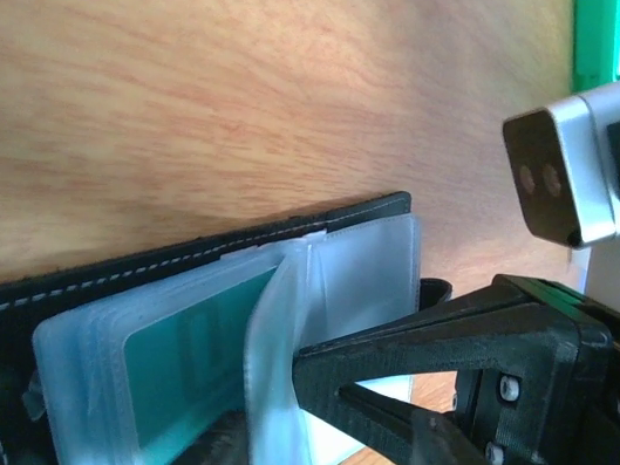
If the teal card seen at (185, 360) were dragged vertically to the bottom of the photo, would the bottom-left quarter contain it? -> Yes
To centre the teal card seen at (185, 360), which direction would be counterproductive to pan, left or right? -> Right
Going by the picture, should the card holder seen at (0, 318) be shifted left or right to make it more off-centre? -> Left
